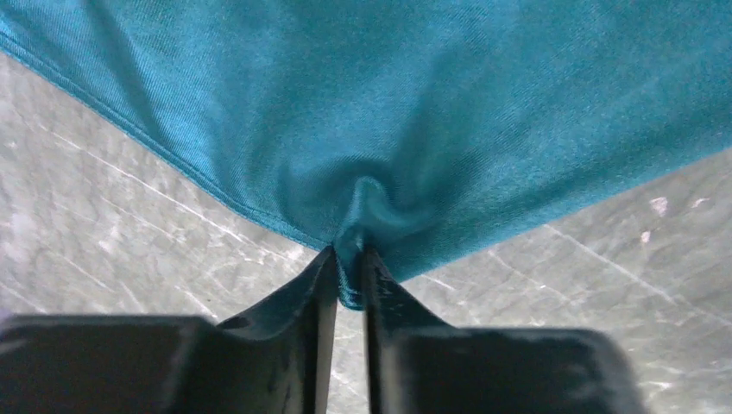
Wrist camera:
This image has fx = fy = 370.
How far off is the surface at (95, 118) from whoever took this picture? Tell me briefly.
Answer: The surface at (95, 118) sits about 5.3in away.
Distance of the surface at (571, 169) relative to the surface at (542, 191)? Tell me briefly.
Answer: About 0.4in apart.
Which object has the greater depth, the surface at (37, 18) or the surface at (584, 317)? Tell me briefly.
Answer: The more distant is the surface at (584, 317).
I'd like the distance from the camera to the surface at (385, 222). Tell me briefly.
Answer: The depth is 5.1in.
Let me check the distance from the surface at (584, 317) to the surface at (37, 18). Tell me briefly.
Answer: ~8.6in
